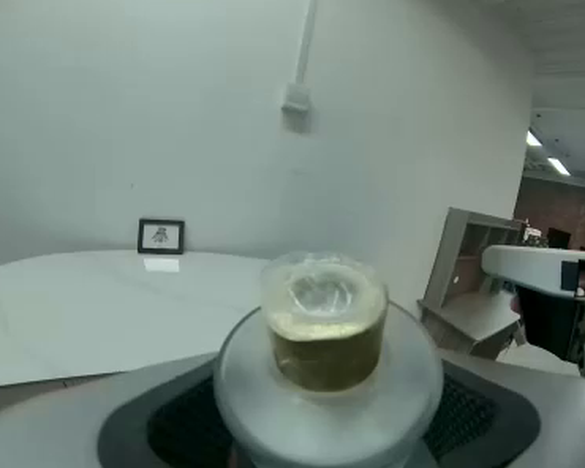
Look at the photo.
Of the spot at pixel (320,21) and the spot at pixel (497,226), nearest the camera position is the spot at pixel (320,21).
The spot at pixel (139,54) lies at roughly 24.4 in from the camera.
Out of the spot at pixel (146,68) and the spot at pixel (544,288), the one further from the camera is the spot at pixel (146,68).
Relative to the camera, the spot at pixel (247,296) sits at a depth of 24.9 in.
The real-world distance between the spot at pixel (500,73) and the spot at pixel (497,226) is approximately 43.9 in.
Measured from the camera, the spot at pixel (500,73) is 43.5 in away.
